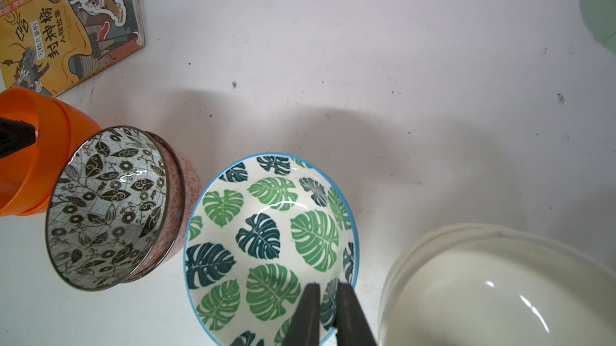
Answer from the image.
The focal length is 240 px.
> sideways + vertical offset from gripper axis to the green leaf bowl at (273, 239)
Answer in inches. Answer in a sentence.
To line the gripper up with the green leaf bowl at (273, 239) in its own frame, it should move 1.7 in left and 2.2 in down.
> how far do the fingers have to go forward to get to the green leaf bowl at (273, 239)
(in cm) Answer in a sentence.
Only counting the approach direction, the green leaf bowl at (273, 239) is forward of the fingertip plane by 8.9 cm.
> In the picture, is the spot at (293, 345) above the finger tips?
No.
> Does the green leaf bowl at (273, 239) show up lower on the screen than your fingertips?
No.
